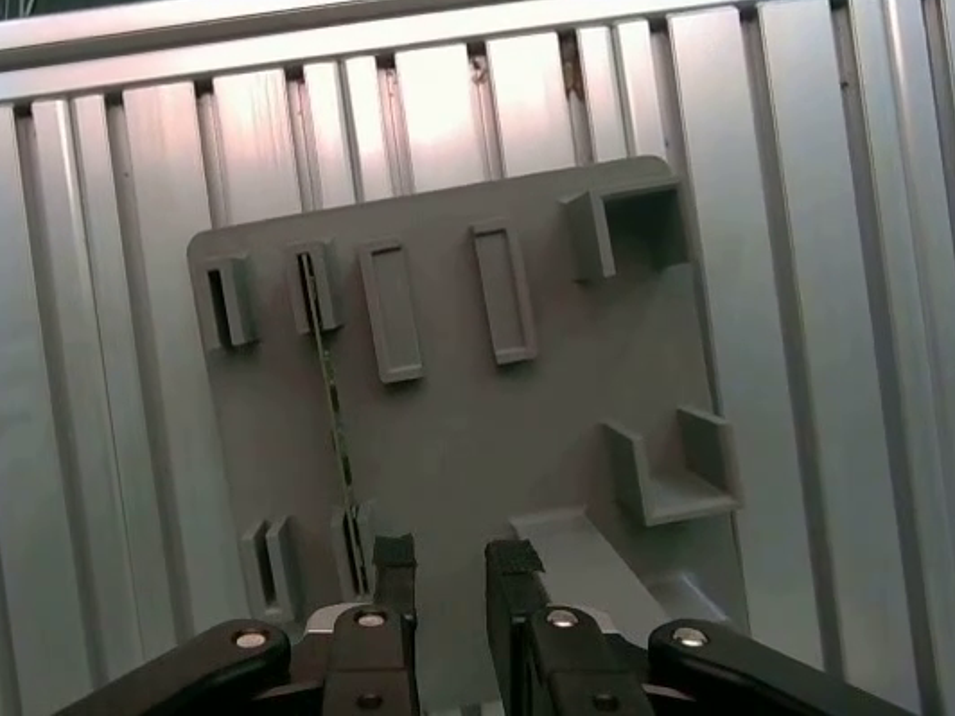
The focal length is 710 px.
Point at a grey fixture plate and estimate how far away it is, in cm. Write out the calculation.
Position in the image: (535, 349)
Edges: (230, 485), (709, 401)
Span in pixels = sqrt((709 - 230)^2 + (485 - 401)^2) = 486 px
Physical span: about 20.5 cm
Depth = focal length * physical span / span in pixels = 710 * 20.5 / 486 = 29.9 cm
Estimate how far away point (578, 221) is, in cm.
28.3
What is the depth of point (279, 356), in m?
0.299
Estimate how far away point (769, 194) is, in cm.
30.9
